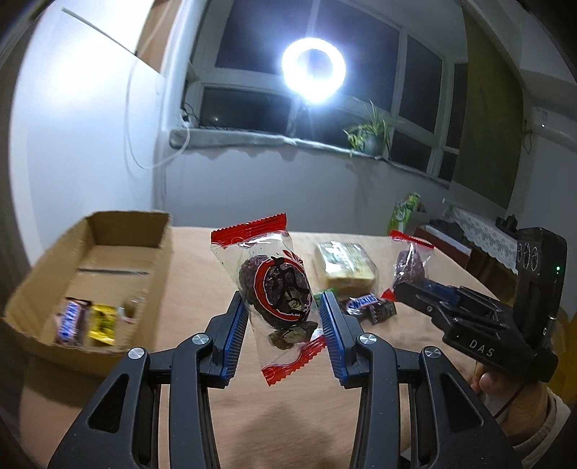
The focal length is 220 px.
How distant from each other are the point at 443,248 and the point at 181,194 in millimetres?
1155

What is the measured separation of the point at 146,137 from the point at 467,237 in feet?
5.529

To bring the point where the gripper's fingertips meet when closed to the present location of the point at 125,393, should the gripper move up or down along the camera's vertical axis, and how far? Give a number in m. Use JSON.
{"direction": "down", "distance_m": 0.017}

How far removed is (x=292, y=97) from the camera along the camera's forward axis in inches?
53.89

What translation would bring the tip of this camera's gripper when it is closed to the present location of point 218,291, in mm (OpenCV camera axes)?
(-86, 32, 146)

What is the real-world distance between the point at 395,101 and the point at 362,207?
1.343 metres

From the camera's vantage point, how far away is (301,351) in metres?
0.095

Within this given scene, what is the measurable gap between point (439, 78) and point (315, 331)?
2749 millimetres

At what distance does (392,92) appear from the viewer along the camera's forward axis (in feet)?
4.878

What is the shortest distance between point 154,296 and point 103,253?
184mm

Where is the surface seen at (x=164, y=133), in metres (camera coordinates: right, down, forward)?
(-0.424, -0.376, 0.638)

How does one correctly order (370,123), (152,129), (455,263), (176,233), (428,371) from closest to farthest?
(428,371)
(176,233)
(455,263)
(152,129)
(370,123)

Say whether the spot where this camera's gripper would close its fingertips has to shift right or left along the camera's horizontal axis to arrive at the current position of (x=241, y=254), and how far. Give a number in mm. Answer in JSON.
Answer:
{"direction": "left", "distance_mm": 21}

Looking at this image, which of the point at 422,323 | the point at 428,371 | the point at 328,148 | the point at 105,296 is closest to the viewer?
the point at 428,371

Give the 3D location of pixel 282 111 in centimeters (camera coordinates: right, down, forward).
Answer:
(-1.4, -92.8, 141.8)

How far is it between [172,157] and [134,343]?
73.1cm

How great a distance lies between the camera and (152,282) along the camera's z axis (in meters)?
0.184

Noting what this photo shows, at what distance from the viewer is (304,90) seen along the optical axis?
0.764m

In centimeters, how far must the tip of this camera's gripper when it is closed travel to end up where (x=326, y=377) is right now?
12.1

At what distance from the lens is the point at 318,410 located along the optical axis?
0.151 metres

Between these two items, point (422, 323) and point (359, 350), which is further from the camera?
point (422, 323)

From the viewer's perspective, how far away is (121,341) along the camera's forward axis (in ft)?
0.533

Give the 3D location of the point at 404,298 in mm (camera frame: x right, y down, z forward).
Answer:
(105, 51, 169)

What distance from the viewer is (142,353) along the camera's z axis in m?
0.063

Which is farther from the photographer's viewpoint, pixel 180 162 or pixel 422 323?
pixel 180 162

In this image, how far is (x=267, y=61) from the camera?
1.180m

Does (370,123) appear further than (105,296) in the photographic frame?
Yes
